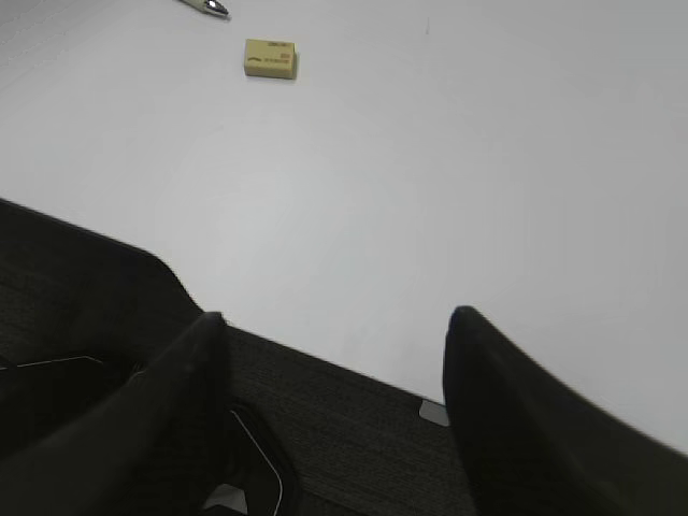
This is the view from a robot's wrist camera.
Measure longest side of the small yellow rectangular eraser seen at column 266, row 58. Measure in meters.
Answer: 0.032 meters
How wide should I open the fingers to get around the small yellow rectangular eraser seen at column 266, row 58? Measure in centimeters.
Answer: 2.3 centimeters
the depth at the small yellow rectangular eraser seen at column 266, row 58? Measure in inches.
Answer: 13.5 inches
